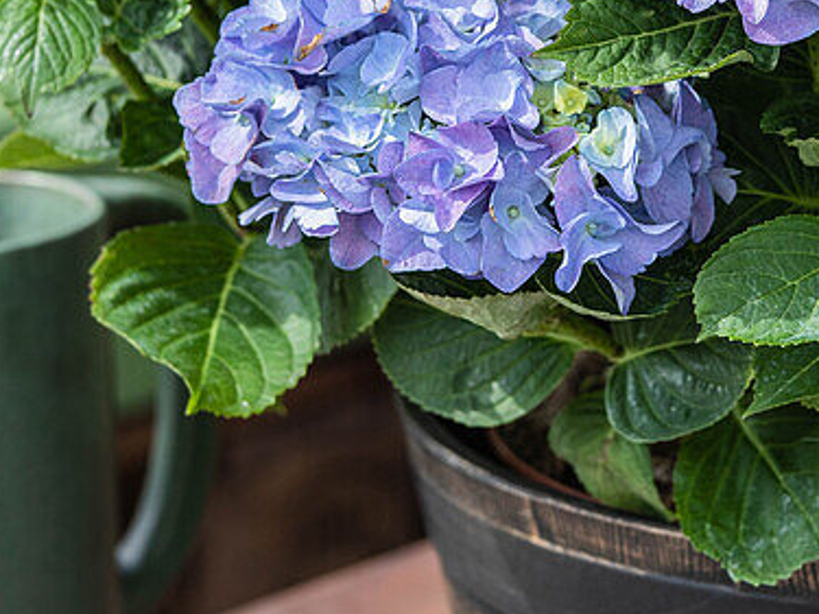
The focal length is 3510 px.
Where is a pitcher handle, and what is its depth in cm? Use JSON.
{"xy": [171, 440], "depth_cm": 107.6}
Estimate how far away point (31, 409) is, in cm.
98.8
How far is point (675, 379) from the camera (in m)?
0.865
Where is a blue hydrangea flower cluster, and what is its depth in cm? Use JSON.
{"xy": [444, 130], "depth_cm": 81.2}
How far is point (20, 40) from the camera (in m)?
0.874
